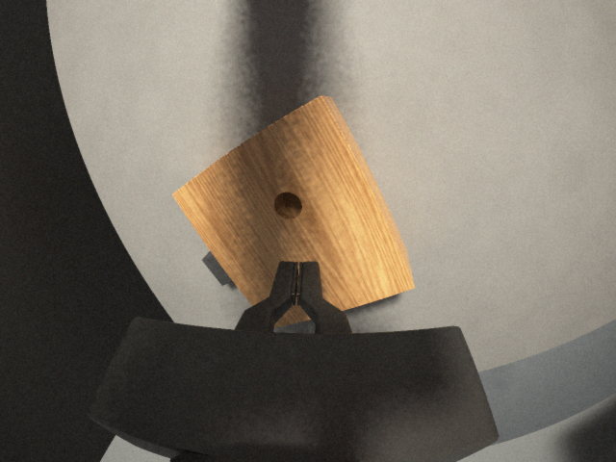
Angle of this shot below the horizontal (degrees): 60
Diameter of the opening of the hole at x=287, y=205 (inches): 0.7
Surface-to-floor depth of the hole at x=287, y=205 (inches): 0.9
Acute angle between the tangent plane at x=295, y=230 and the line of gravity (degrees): 90
